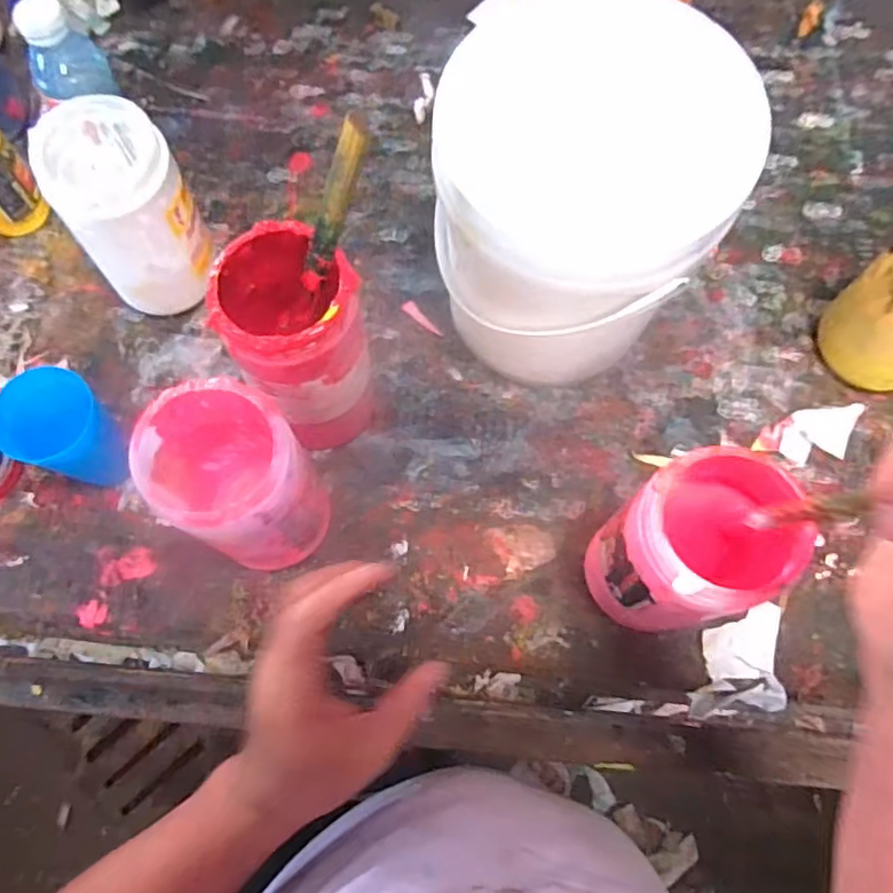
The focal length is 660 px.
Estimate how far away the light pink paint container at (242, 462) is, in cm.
45.9
